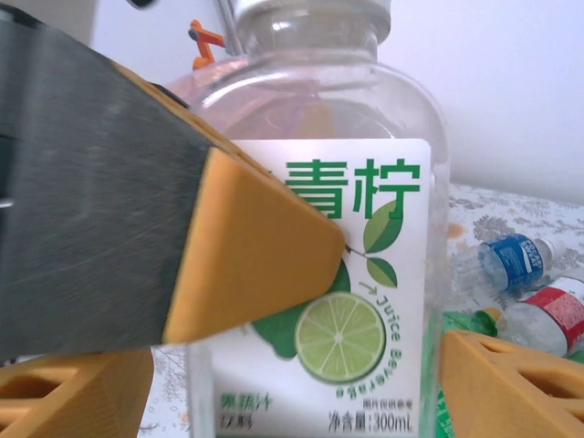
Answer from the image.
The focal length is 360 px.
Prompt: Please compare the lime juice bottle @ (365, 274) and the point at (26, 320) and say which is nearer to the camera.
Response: the point at (26, 320)

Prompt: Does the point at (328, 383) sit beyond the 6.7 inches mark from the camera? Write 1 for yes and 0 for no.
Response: 0

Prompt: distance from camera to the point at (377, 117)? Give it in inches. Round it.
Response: roughly 3 inches

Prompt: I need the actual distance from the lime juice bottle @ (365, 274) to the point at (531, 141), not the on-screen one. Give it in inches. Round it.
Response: roughly 25 inches

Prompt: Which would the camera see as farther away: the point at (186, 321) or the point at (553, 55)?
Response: the point at (553, 55)

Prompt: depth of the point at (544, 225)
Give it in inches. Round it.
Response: roughly 21 inches

